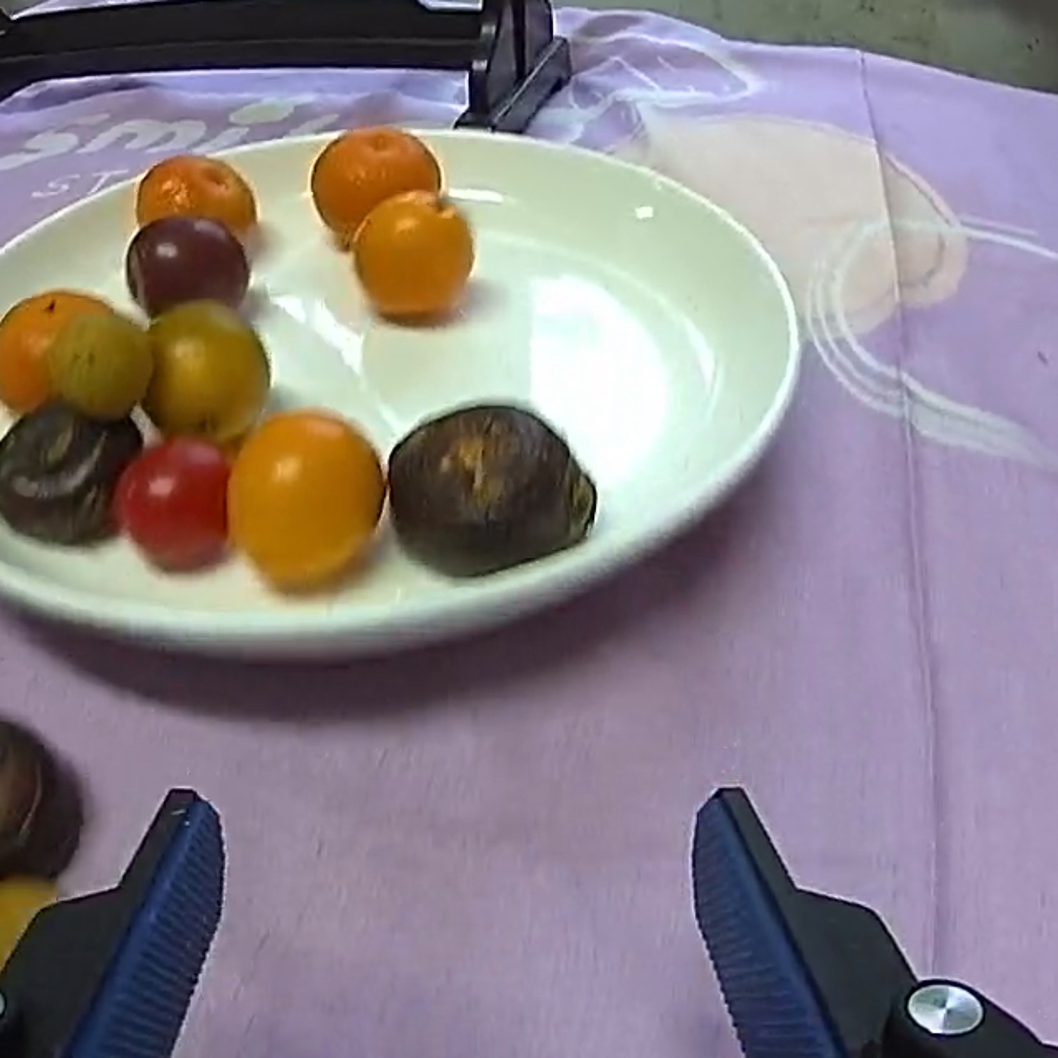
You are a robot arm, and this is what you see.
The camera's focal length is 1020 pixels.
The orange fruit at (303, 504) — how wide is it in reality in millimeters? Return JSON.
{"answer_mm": 34}

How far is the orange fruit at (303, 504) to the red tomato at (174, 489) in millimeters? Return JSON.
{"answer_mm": 34}

